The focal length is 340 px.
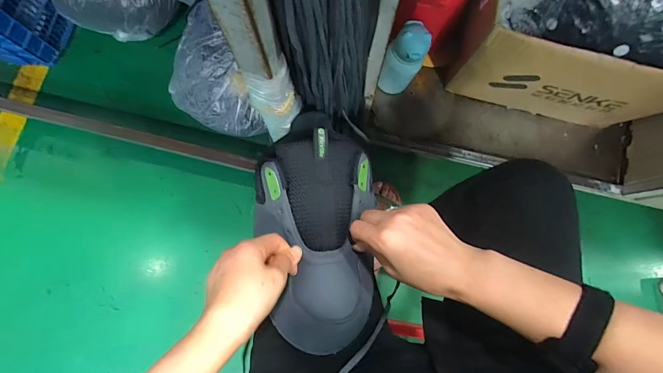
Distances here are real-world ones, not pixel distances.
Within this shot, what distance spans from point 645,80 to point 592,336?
1.733 feet

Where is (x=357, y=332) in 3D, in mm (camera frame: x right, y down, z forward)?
(27, 157, 363)

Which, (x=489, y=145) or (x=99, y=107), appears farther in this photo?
(x=99, y=107)

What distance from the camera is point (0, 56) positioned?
0.941 m

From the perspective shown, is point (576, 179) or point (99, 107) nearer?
point (576, 179)

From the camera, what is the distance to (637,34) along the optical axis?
1.700 ft

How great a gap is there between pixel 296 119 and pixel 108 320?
763 millimetres

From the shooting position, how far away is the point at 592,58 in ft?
1.759

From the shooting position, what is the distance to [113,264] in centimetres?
84.9

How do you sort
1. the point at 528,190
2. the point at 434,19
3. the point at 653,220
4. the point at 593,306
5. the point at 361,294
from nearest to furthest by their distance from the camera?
the point at 593,306 < the point at 361,294 < the point at 528,190 < the point at 434,19 < the point at 653,220

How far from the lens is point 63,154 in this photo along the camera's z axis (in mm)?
902

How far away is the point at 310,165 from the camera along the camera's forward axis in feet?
1.207

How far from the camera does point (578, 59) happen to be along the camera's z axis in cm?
54.5

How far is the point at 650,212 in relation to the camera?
84.5 cm

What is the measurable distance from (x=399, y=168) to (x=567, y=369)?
594 mm

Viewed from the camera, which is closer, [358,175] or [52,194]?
[358,175]

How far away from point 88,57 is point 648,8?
4.091 feet

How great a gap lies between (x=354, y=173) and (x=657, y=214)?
3.022 ft

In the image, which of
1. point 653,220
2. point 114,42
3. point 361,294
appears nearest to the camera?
point 361,294

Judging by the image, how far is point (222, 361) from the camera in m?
0.263

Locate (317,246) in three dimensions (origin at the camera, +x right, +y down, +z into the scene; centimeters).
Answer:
(-1.5, 6.4, 36.2)

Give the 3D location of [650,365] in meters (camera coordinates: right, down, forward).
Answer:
(0.224, 0.126, 0.238)

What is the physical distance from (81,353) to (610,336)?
103.8cm
